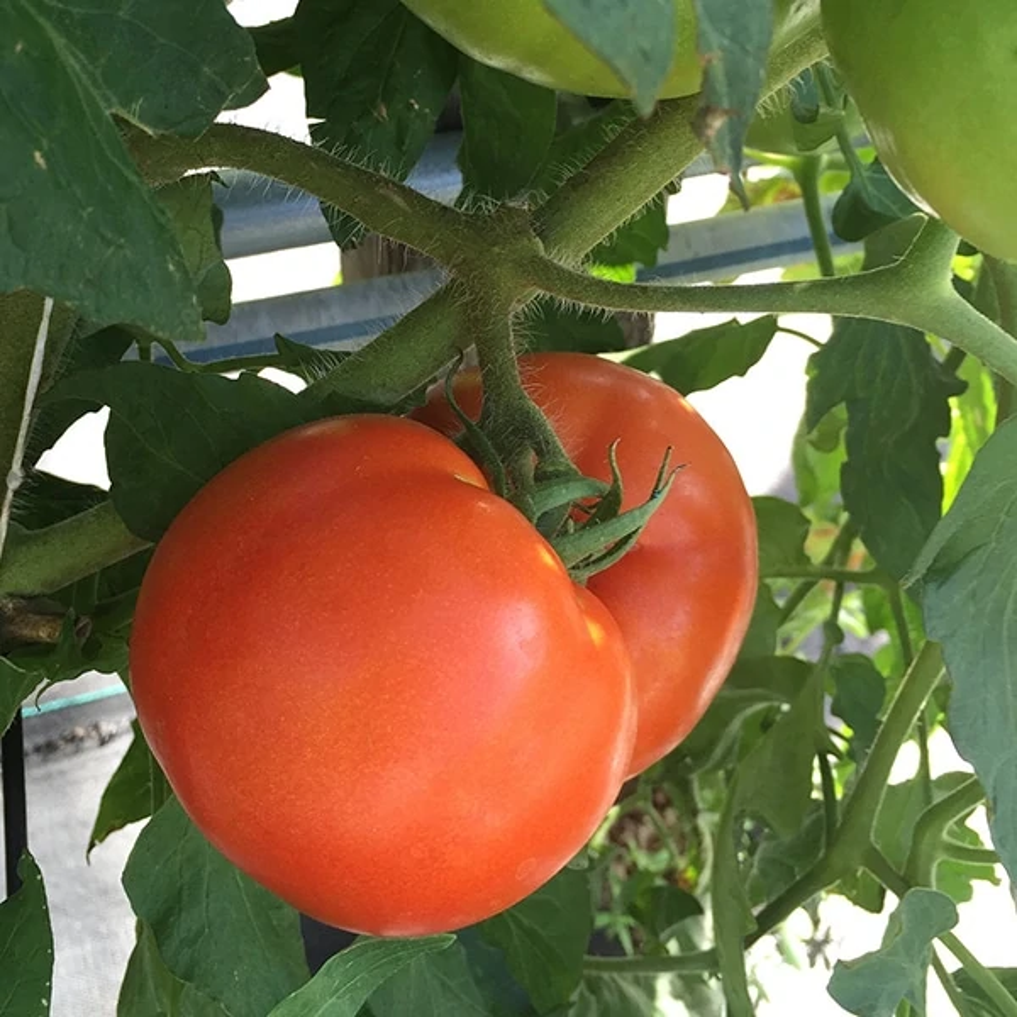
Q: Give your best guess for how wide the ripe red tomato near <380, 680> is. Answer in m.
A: 0.081 meters
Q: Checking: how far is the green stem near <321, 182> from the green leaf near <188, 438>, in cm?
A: They're about 5.1 centimeters apart.
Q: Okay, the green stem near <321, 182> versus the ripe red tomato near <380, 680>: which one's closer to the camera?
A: The ripe red tomato is nearer the lens.
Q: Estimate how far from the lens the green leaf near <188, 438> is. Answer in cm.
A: Its depth is about 35.3 centimeters.
